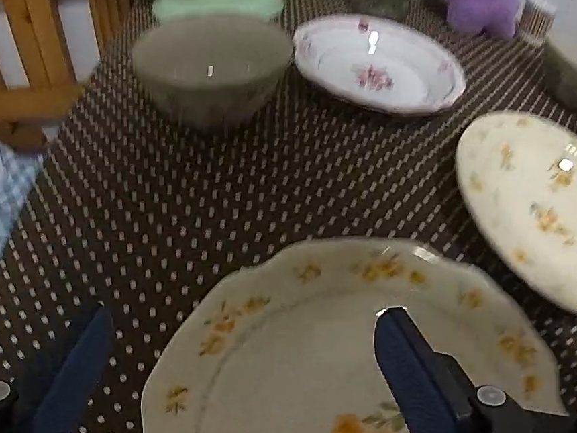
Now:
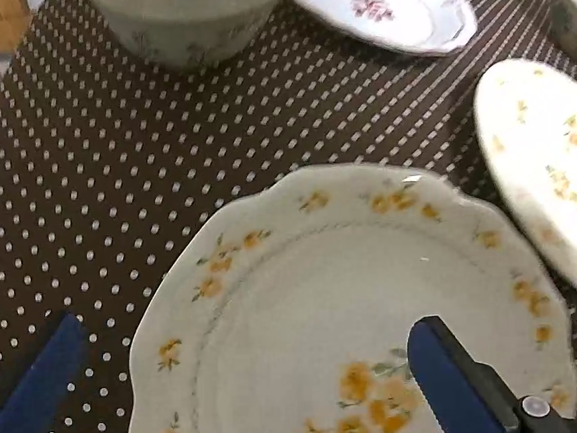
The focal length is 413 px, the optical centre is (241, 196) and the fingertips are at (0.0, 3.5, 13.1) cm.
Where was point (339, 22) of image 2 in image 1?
[343, 91]
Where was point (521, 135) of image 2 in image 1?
[505, 178]
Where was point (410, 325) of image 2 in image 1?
[377, 324]
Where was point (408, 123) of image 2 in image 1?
[398, 175]
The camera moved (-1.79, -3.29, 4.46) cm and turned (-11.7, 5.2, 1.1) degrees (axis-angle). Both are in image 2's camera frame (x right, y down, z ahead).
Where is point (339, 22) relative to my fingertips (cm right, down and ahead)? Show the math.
Same point in image 1: (343, 91)
Lens distortion: too large to triangulate
Depth by eye ~ 25.6 cm
Right of the camera ~ 6.7 cm
Down from the camera ~ -11.7 cm
From the fingertips = (right, down, depth) - fingertips = (6.7, -11.7, 25.6) - (0.0, 3.5, 13.1) = (6.7, -15.2, 12.5) cm
If I closed now, would that point be between the fingertips? no
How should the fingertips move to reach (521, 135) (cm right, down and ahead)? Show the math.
Same point in image 1: (505, 178)
Lens distortion: too large to triangulate
Depth by eye ~ 24.9 cm
Right of the camera ~ 20.5 cm
Down from the camera ~ -4.4 cm
From the fingertips = (right, down, depth) - fingertips = (20.5, -4.4, 24.9) - (0.0, 3.5, 13.1) = (20.5, -7.9, 11.8) cm
If I closed now, would that point be between the fingertips? no
